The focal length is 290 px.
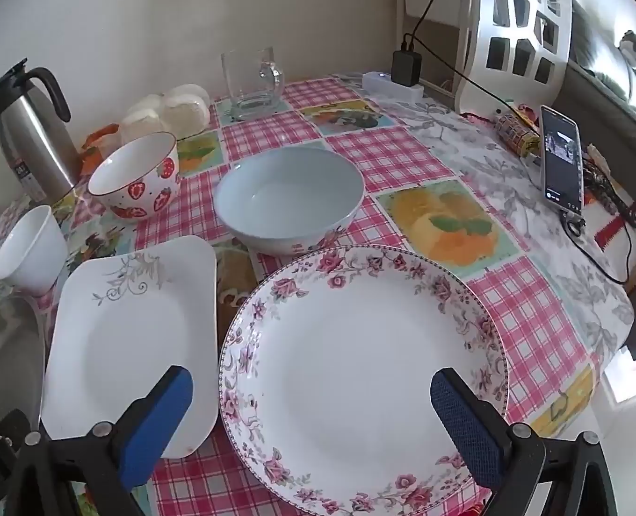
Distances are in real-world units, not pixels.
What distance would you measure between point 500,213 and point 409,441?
256mm

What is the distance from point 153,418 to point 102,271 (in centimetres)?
21.0

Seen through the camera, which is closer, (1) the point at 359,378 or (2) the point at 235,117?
(1) the point at 359,378

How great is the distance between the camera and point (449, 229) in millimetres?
257

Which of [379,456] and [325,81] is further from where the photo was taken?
[325,81]

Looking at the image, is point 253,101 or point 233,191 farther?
point 253,101

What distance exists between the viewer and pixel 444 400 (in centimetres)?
8.7

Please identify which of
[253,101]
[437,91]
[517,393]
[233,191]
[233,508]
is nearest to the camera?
[233,508]

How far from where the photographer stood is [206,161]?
1.119 ft

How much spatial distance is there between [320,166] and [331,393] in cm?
18.4

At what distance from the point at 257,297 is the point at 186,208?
166 millimetres

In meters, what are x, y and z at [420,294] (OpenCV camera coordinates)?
(0.076, 0.026, 0.201)

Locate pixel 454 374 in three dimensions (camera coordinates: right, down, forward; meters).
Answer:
(0.050, 0.041, 0.090)

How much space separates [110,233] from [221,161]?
16.5 cm

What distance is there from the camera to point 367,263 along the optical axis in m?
0.21

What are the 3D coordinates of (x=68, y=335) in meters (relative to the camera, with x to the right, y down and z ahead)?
(-0.220, 0.063, 0.175)

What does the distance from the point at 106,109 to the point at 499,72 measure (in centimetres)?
80.6

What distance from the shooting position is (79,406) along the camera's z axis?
14.3 centimetres

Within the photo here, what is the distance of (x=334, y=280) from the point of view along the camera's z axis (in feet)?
0.69

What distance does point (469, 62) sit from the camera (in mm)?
362

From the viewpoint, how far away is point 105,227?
28.2 cm

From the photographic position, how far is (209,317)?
178 millimetres

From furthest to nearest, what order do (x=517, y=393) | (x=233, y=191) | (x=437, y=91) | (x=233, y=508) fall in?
1. (x=437, y=91)
2. (x=233, y=191)
3. (x=517, y=393)
4. (x=233, y=508)
